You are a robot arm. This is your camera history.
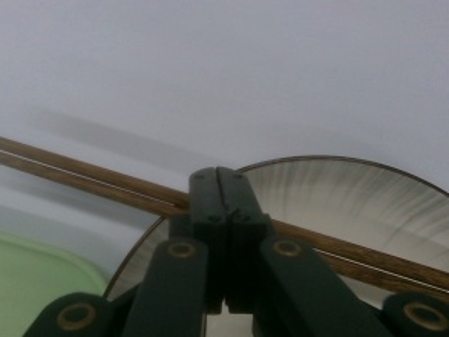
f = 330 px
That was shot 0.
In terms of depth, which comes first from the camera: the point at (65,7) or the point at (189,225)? The point at (189,225).
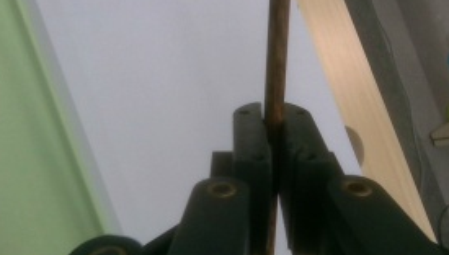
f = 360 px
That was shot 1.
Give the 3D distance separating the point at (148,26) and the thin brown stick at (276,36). 18.2 cm.
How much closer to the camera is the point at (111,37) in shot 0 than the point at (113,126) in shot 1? 6.9 cm.
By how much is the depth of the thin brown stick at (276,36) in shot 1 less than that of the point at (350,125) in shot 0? 8.6 cm.
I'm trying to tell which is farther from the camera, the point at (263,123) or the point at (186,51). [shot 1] The point at (186,51).
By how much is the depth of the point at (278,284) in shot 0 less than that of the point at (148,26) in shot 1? 18.8 cm.
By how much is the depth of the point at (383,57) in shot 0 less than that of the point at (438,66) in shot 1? 84.3 cm.
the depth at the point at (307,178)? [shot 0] 14.8 cm.
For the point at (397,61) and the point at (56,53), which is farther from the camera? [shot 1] The point at (397,61).
